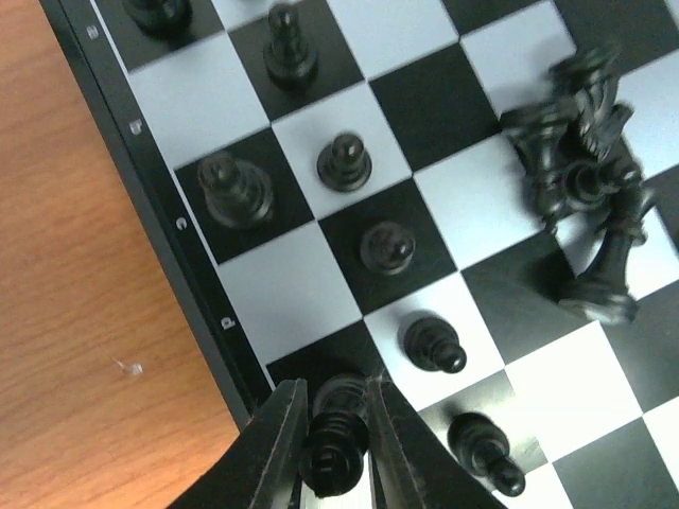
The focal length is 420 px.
Prompt: Which is nearer in depth, the spot at (132, 283) or the spot at (284, 17)? Answer in JSON.
Response: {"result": "spot at (284, 17)"}

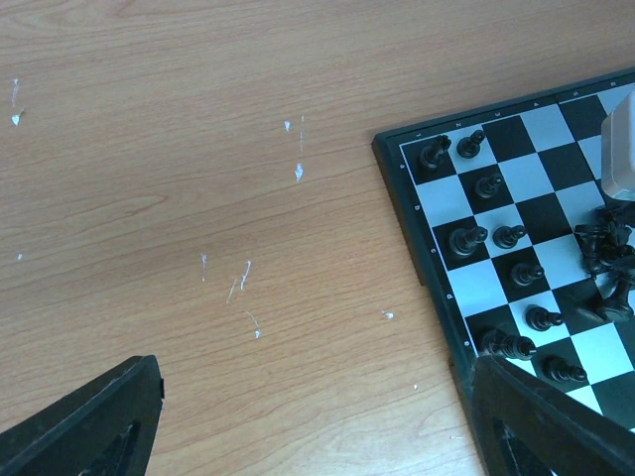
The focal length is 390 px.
Prompt: Which is nearer in depth, the spot at (383, 29) or the spot at (23, 386)? Answer in JSON.
Response: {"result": "spot at (23, 386)"}

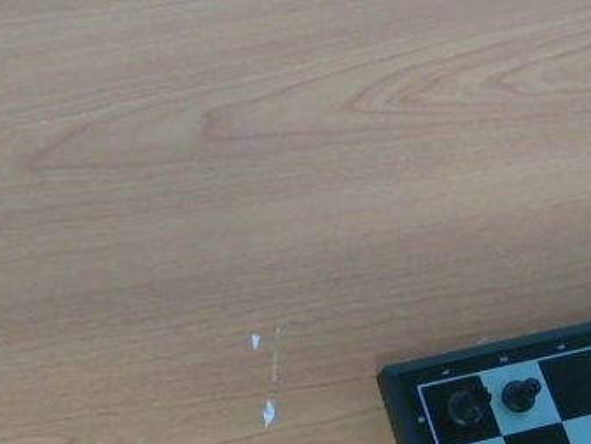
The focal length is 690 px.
Prompt: Which is nearer in depth, the spot at (574, 413) or the spot at (51, 198)? Answer in JSON.
Response: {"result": "spot at (574, 413)"}

